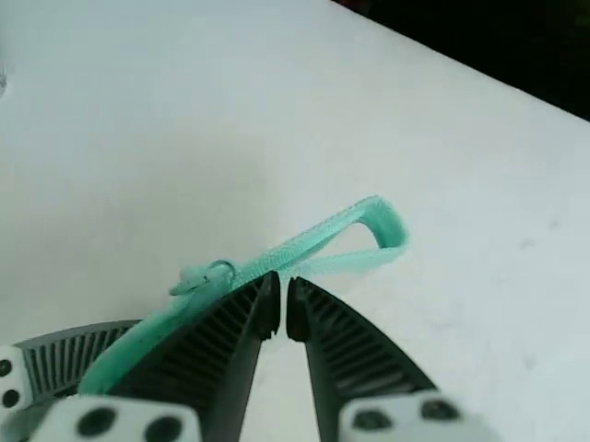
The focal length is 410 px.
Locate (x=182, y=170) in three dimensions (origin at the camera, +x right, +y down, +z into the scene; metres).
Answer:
(-0.110, -0.047, 0.386)

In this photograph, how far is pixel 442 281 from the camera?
0.359 m

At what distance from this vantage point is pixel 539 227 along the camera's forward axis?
0.379 m

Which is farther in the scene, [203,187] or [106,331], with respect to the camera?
[203,187]

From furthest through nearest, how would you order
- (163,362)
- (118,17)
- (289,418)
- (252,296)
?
1. (118,17)
2. (289,418)
3. (252,296)
4. (163,362)

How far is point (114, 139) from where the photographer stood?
1.293ft

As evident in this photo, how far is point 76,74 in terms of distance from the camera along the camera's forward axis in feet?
1.367

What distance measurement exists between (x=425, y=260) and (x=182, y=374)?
307mm

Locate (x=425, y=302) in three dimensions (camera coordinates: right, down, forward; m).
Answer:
(0.105, 0.069, 0.353)

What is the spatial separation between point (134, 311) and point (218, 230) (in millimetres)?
95

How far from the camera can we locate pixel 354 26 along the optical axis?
0.447 meters

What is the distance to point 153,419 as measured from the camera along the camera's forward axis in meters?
0.074

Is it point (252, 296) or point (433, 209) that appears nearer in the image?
point (252, 296)

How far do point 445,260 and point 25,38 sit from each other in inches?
18.71

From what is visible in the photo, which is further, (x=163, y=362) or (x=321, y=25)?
(x=321, y=25)

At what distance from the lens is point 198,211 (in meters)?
0.373

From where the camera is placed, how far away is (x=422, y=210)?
1.248ft

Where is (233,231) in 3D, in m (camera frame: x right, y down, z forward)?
(-0.061, 0.009, 0.368)

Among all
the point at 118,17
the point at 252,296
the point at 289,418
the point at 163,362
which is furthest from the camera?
the point at 118,17

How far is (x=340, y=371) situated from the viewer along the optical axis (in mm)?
94

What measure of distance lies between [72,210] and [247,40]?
0.794 feet

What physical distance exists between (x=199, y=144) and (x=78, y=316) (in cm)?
18.2

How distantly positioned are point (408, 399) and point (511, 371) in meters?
0.308
